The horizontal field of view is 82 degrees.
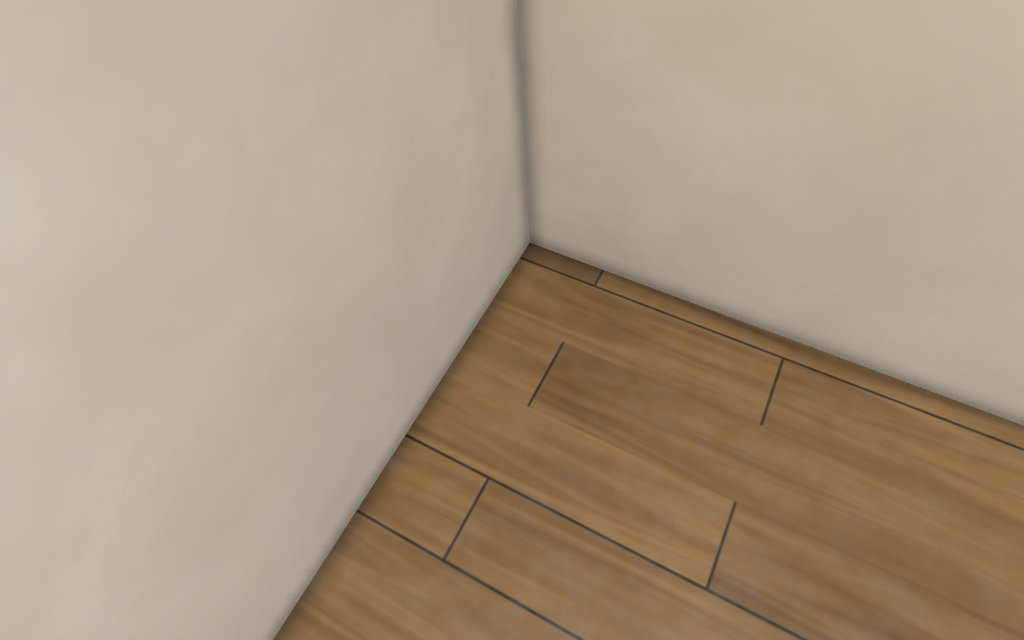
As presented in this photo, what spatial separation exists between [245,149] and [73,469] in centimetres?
25.8

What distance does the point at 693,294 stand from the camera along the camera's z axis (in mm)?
1008

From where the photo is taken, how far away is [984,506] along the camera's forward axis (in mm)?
821

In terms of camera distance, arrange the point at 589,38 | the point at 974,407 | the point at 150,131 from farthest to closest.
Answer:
the point at 974,407 > the point at 589,38 > the point at 150,131

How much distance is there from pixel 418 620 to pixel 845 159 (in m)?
0.784

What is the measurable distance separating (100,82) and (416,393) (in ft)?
2.062

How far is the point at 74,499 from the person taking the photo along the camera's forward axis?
0.424 meters

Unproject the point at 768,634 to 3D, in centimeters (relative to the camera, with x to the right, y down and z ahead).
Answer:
(32.7, 40.2, 75.4)

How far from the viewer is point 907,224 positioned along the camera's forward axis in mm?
712

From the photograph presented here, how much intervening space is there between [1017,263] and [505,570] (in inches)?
28.87

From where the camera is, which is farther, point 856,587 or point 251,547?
point 856,587

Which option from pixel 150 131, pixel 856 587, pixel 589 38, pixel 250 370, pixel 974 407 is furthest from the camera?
pixel 974 407

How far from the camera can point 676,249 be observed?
3.087 ft

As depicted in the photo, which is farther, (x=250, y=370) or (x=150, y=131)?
(x=250, y=370)

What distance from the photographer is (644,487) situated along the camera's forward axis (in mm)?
863

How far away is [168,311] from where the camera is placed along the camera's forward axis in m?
0.436

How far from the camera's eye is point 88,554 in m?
0.454

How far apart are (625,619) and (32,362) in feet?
2.317

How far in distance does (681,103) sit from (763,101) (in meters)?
0.097

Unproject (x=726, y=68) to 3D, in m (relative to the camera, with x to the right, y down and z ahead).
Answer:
(0.243, -0.284, 0.668)

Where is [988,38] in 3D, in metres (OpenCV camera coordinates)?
(0.427, -0.252, 0.530)

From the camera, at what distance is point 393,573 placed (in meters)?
0.820

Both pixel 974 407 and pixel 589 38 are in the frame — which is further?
pixel 974 407
